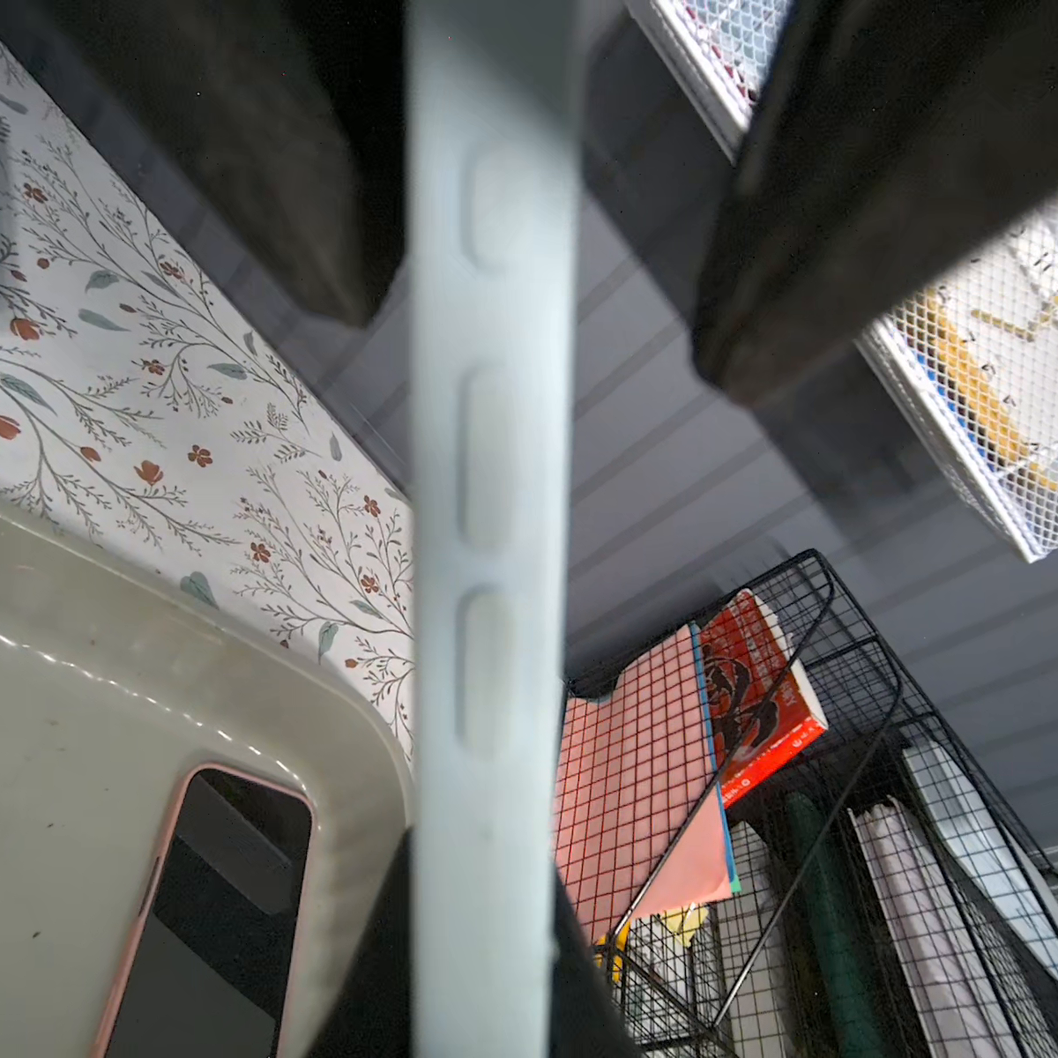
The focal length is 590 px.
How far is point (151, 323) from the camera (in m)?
0.439
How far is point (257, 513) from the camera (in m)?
0.418
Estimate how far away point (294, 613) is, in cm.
39.8
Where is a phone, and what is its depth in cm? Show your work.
Position in the image: (208, 964)
Endpoints: (141, 906), (292, 954)
Apparent size = √((292 − 141)² + (954 − 906)²) = 158 px
Real size ≈ 7.2 cm
Distance = focal length × real size / apparent size = 590 × 7.2 / 158 = 26.9 cm
